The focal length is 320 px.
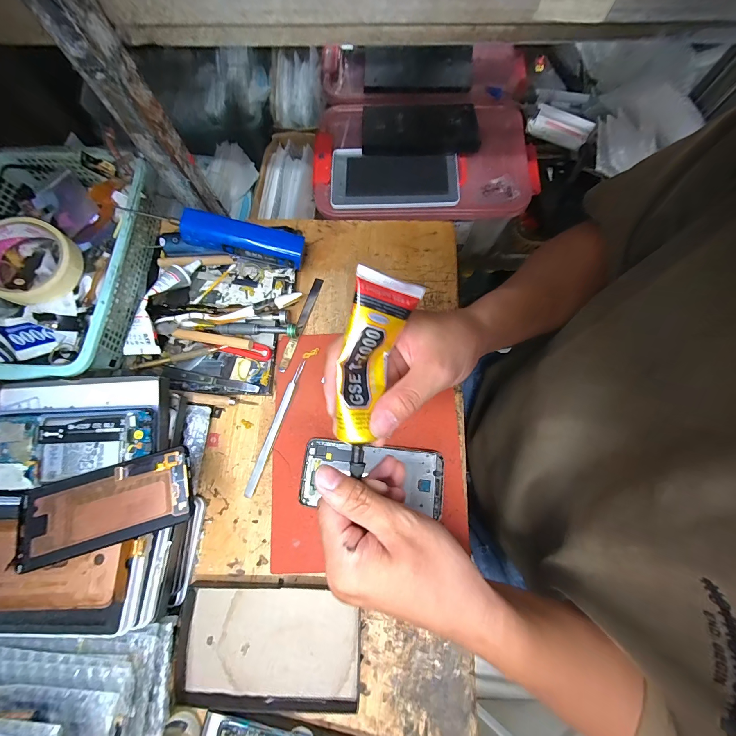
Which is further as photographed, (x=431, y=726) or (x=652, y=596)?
(x=431, y=726)

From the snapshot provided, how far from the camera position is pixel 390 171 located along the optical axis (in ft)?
1.55

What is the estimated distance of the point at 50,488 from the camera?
0.29 m

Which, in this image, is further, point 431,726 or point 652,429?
point 431,726

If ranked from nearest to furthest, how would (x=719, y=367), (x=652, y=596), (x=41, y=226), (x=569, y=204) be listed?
(x=719, y=367)
(x=652, y=596)
(x=41, y=226)
(x=569, y=204)

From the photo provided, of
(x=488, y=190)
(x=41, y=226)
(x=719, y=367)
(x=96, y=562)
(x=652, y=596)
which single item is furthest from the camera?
(x=488, y=190)

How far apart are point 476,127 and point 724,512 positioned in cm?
52.6

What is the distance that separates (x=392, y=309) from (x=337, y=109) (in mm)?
482

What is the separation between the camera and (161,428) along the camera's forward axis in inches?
12.14

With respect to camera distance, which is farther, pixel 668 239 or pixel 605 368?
pixel 605 368

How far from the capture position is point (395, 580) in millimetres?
189

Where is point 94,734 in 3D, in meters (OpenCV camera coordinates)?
(-0.192, 0.259, 0.228)

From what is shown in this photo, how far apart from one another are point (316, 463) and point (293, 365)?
0.11 metres

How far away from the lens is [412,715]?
0.30 meters

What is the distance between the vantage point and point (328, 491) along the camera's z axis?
20.7cm

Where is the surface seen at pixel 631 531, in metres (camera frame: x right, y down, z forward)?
(0.185, 0.115, 0.228)

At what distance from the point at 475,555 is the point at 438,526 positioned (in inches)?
11.91

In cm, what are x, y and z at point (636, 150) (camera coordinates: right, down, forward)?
(35.6, -28.8, 43.1)

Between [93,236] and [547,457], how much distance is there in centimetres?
55.3

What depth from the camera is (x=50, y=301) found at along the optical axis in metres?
0.35

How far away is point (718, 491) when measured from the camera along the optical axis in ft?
0.61

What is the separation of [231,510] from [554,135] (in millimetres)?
701

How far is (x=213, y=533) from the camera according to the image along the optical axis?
0.34 metres
